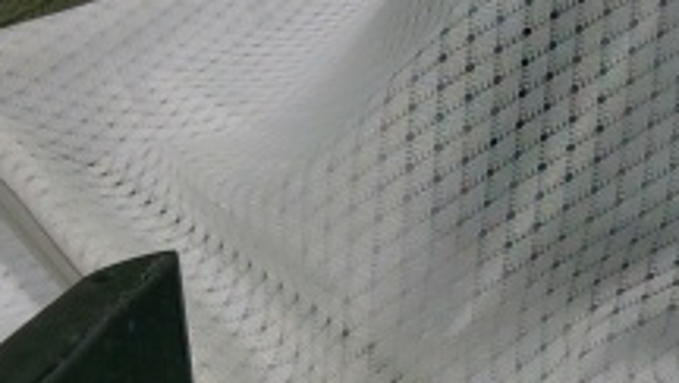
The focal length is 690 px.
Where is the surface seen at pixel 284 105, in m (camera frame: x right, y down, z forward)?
(-0.018, -0.029, 0.241)

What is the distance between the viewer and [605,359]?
0.15 meters

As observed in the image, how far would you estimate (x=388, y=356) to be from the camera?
163 millimetres

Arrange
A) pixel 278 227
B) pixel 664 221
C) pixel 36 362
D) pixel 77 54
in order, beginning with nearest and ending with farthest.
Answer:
pixel 36 362, pixel 664 221, pixel 278 227, pixel 77 54

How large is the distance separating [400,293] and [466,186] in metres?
0.03

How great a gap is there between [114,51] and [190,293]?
0.325 ft

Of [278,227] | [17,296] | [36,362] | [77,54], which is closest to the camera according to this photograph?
[36,362]

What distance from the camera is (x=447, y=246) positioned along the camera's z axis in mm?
157

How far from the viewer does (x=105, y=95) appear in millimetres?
239

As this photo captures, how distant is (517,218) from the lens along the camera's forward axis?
0.15 metres

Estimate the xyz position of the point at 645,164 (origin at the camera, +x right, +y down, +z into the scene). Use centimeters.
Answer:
(6.9, -0.6, 14.7)

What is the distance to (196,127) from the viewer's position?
0.778ft

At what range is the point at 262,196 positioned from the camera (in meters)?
0.19

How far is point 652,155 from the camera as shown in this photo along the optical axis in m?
0.15

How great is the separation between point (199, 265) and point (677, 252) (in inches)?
5.00

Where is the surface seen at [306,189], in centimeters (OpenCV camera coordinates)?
(-0.8, 0.0, 17.2)

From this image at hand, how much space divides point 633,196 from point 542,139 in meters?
0.03

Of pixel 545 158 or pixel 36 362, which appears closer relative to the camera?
pixel 36 362

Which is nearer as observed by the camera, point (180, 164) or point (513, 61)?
point (513, 61)

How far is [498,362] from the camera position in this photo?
0.512ft

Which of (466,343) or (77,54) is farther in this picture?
(77,54)

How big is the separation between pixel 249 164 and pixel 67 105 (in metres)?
0.07

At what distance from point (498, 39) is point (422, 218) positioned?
4.3 cm
